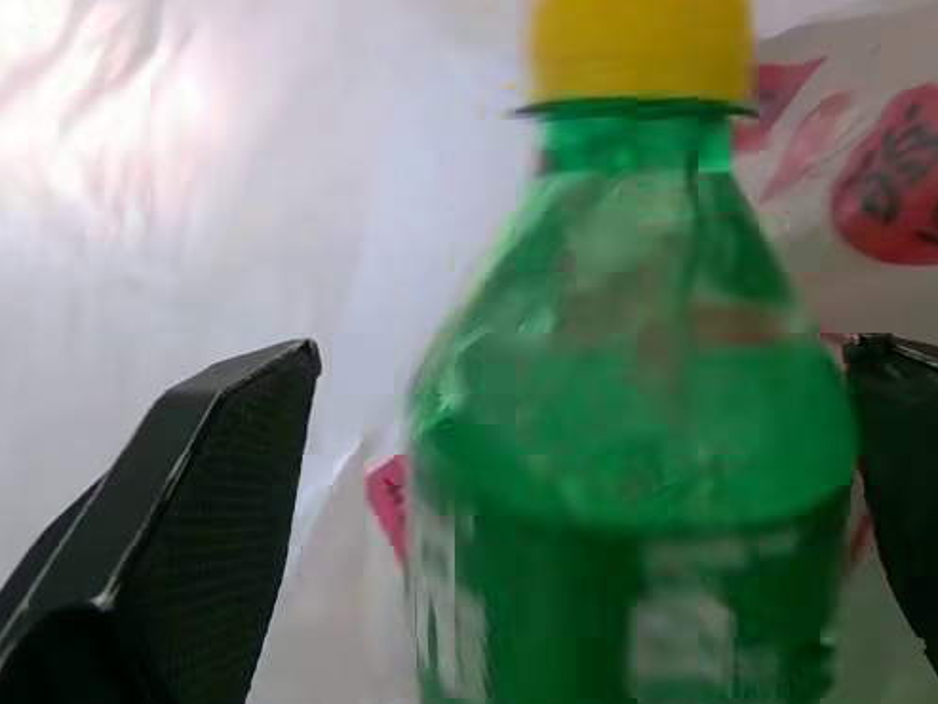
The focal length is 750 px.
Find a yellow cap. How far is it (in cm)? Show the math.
Position in the image: (644, 31)
Endpoints: (533, 37), (751, 35)
Size in pixels = sqrt((751 - 533)^2 + (37 - 35)^2) = 218 px
True size: about 2.5 cm
Depth = focal length * true size / size in pixels = 750 * 2.5 / 218 = 8.6 cm
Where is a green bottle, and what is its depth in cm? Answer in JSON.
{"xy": [695, 577], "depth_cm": 7.5}
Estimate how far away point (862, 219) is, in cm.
11.3
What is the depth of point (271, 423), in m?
0.09
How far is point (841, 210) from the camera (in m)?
0.12
